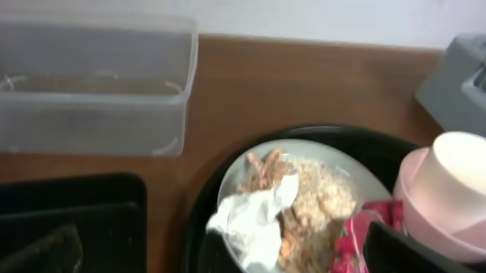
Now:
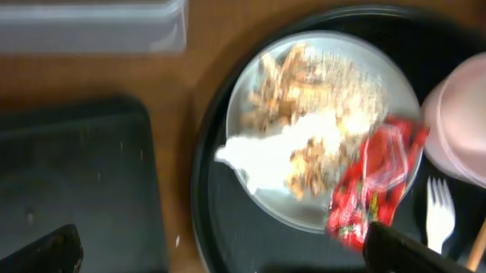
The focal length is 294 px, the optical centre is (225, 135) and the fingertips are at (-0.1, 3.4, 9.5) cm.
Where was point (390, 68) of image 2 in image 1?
[356, 166]
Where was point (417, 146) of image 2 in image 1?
[399, 223]
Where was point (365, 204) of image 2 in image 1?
out of view
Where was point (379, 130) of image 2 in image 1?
[360, 214]
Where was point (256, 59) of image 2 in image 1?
[242, 156]
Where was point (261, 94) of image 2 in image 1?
[248, 186]
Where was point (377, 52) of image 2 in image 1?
[342, 154]
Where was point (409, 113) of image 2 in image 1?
[383, 199]
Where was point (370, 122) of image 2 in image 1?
[350, 209]
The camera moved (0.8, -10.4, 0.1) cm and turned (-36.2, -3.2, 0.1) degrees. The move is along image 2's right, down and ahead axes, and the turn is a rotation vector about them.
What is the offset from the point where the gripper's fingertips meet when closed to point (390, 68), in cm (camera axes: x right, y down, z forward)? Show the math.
Same point in image 1: (356, 166)
Lens distortion: small
Corrected for the turn = (356, 166) rotated by (36.2, 3.2, -0.1) degrees = (399, -39)
Shift in y = -39 - 68 = -107 px
Pixels from centre = -39 - 135 = -174 px
Depth = (focal length · move down - pixels from centre · move ahead) / shift = (294 · (-10.4) - (-174) · 0.1) / (-107) = (-3057.6 - (-17.4)) / (-107) = -3040.2 / (-107) = 28.4 cm
Right of the camera ≈ 16.2 cm
Down from the camera ≈ -6.5 cm
Offset = (right, down, depth) - fingertips = (16.2, -6.5, 28.4) - (-0.1, 3.4, 9.5) = (16.3, -9.9, 18.9) cm
Between the fingers? no
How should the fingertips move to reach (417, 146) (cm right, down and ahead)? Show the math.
Same point in image 1: (399, 223)
Lens distortion: small
Corrected for the turn = (399, 223) rotated by (36.2, 3.2, -0.1) degrees = (425, 30)
Shift in y = 30 - 146 = -116 px
Pixels from centre = 30 - 135 = -105 px
Depth = (focal length · move down - pixels from centre · move ahead) / shift = (294 · (-10.4) - (-105) · 0.1) / (-116) = (-3057.6 - (-10.5)) / (-116) = -3047.1 / (-116) = 26.3 cm
Right of the camera ≈ 17.4 cm
Down from the camera ≈ 1.0 cm
Offset = (right, down, depth) - fingertips = (17.4, 1.0, 26.3) - (-0.1, 3.4, 9.5) = (17.5, -2.4, 16.8) cm
Between the fingers? no
